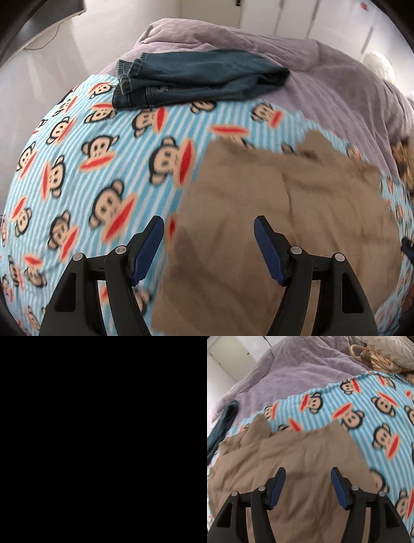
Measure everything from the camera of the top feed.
Q1. What's the distance to the spot at x=328, y=201 from the camera position?
Options: 18 cm | 27 cm
A1. 18 cm

Q2. What's the distance to the blue striped monkey-print blanket at pixel x=103, y=168 from the camera position?
Options: 15 cm | 21 cm
A2. 21 cm

Q3. What's the distance to the tan padded jacket at pixel x=271, y=214 from the camera position?
Options: 16 cm | 11 cm
A3. 16 cm

Q4. What's the distance to the spot at x=92, y=88 from the camera position?
Options: 28 cm | 14 cm
A4. 28 cm

Q5. What's the distance to the spot at x=178, y=186 from the camera position?
Options: 21 cm | 36 cm | 12 cm
A5. 21 cm

Q6. What's the distance to the spot at x=262, y=277 from the camera position?
Options: 53 cm | 13 cm | 7 cm | 26 cm
A6. 13 cm

Q7. between the spot at x=93, y=230 and the spot at x=125, y=249 which is further from camera
Options: the spot at x=93, y=230 | the spot at x=125, y=249
A7. the spot at x=93, y=230

Q8. In three-dimensional space, how far apart are the tan padded jacket at pixel x=271, y=214 and the spot at x=125, y=249?
Options: 29 cm | 14 cm
A8. 14 cm

